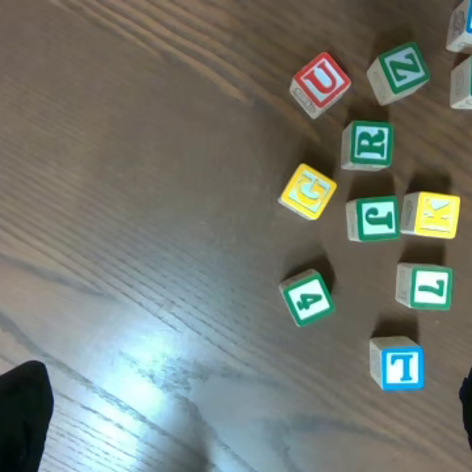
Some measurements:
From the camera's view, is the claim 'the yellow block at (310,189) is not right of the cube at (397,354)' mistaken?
no

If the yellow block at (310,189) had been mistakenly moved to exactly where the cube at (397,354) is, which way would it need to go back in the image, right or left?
left

